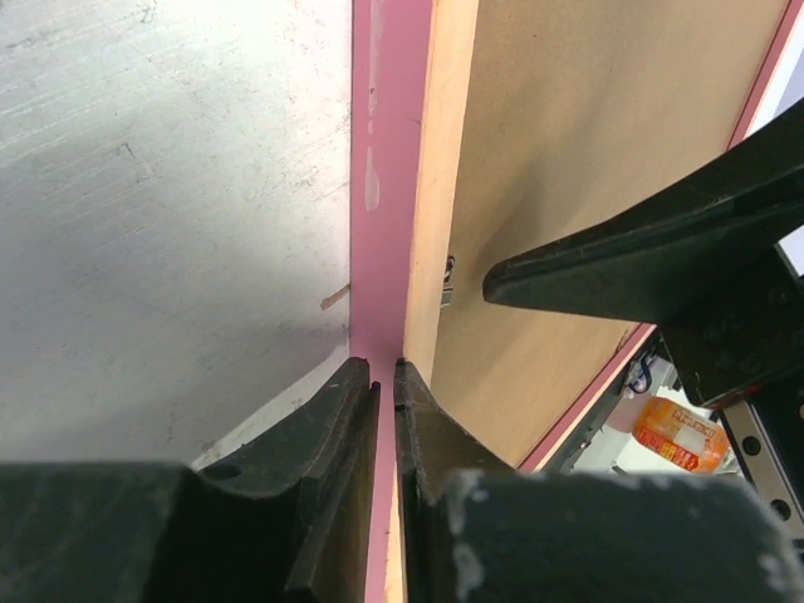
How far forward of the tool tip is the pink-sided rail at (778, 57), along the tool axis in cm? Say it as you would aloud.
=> thirty-two centimetres
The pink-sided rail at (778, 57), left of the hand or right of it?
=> right
